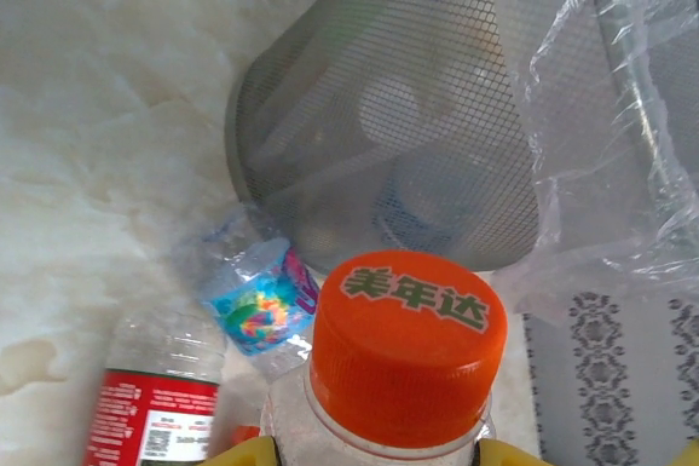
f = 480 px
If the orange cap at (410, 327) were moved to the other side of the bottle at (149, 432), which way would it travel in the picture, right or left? left
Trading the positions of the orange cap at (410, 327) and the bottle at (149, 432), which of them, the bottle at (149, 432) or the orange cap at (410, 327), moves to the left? the orange cap
